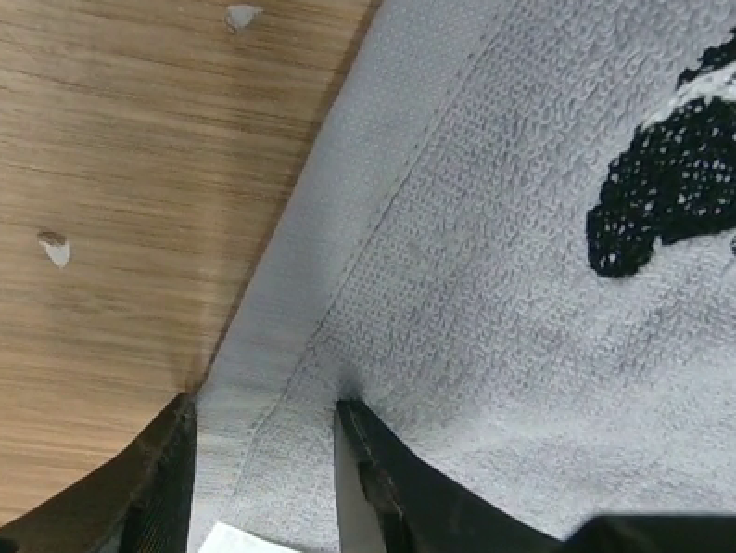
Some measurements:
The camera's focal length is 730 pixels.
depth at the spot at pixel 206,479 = 16 centimetres
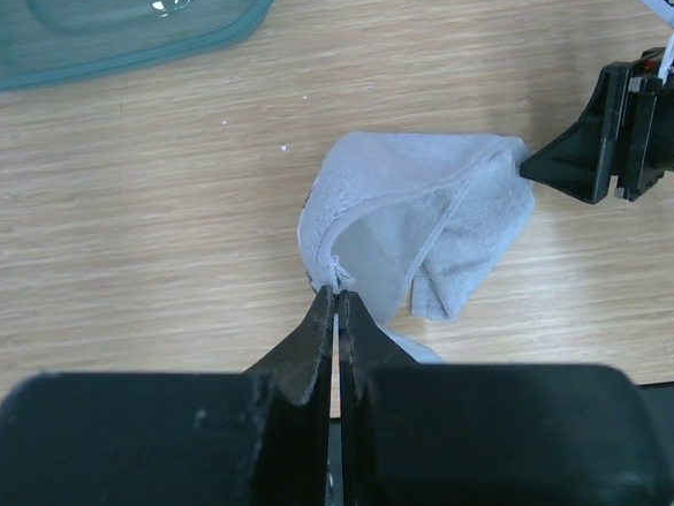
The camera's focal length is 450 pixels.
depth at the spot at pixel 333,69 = 43 centimetres
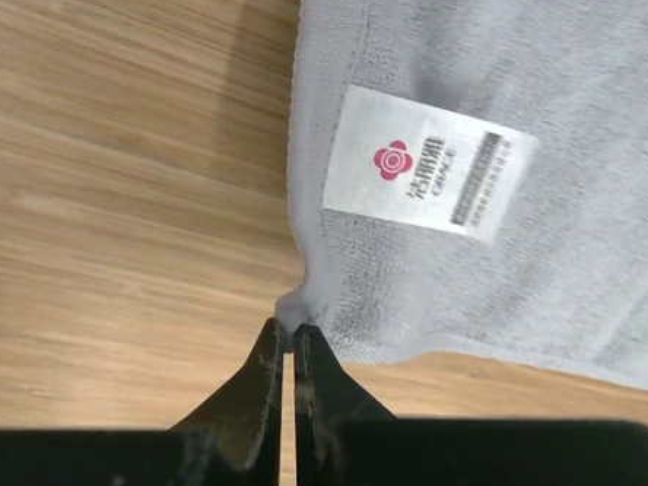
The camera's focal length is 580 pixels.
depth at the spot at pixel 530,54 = 16 centimetres
